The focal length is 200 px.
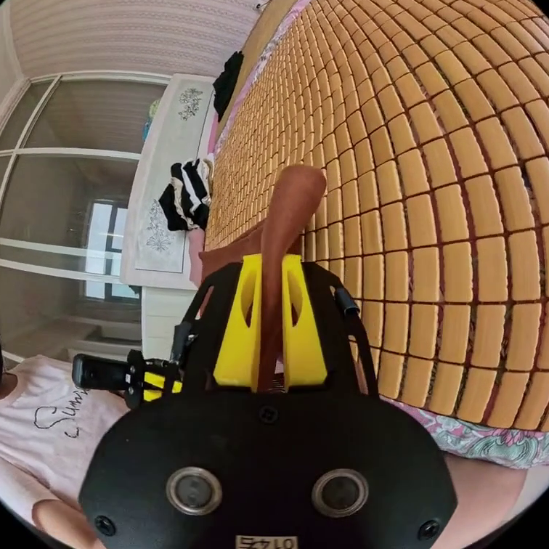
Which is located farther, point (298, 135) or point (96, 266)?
point (96, 266)

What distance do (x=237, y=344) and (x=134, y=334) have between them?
1.929 m

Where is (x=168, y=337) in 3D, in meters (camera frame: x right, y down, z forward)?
(-0.870, 0.534, 1.528)

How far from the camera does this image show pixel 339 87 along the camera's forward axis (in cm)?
21.2

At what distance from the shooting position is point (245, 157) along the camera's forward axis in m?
0.576

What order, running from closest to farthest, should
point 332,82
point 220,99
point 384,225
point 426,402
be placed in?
point 426,402 → point 384,225 → point 332,82 → point 220,99

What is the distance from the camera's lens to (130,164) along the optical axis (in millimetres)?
1339

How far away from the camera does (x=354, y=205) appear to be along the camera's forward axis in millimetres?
203

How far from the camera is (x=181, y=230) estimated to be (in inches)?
48.98

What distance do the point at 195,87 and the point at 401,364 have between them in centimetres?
231.8

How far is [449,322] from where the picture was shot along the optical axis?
0.113 meters

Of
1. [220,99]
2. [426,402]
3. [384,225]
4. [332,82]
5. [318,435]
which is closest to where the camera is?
[318,435]

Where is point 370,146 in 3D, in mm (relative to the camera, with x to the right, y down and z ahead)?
(104, -134, 177)

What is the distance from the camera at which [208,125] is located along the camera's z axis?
139.8cm

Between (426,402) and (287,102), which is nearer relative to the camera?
(426,402)

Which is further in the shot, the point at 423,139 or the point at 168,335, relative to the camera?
the point at 168,335

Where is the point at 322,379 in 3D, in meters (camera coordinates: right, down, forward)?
(0.016, 0.034, 0.061)

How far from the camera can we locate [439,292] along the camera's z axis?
0.122m

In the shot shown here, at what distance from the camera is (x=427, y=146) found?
0.121 metres

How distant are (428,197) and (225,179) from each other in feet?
2.697

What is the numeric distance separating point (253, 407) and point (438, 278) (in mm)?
150

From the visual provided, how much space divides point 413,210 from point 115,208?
2001 mm

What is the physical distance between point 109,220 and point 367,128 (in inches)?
76.73
